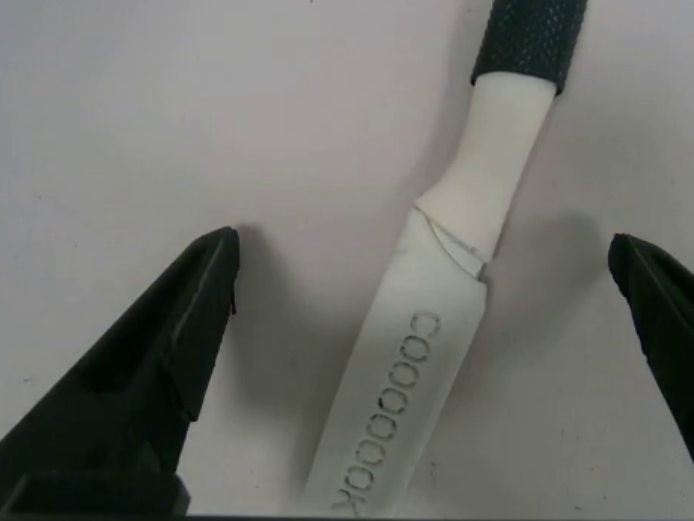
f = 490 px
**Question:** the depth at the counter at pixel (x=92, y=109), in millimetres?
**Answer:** Roughly 155 millimetres.

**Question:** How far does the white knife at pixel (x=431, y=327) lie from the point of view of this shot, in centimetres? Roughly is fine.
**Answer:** 13 centimetres from the camera.

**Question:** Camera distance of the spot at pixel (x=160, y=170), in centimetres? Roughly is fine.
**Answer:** I'd say 15 centimetres.

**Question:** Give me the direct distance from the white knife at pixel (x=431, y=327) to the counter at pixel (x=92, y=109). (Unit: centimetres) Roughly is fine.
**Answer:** Around 12 centimetres, point to point.

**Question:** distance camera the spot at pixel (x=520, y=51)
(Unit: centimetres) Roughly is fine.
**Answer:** The camera is 12 centimetres from the spot at pixel (x=520, y=51).

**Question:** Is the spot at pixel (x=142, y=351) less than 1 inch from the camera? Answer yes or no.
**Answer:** No

